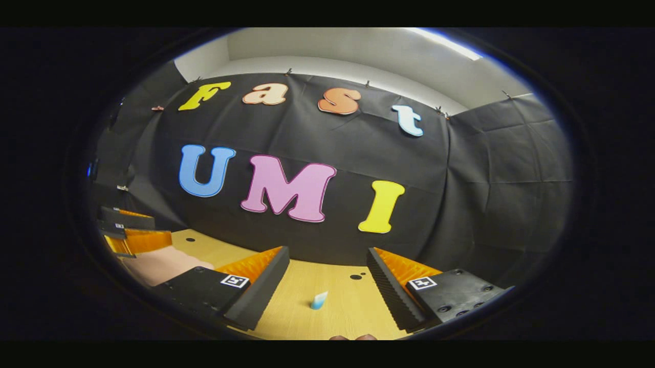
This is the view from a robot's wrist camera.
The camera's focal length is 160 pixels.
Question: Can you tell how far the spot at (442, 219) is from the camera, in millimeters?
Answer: About 676 mm from the camera.

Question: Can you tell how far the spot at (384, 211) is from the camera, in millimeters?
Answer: About 677 mm from the camera.

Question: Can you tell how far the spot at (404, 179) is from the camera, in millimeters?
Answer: About 664 mm from the camera.

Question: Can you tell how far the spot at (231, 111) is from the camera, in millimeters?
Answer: About 530 mm from the camera.

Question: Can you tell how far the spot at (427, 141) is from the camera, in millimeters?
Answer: About 649 mm from the camera.

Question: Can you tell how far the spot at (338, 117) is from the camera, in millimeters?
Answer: About 606 mm from the camera.

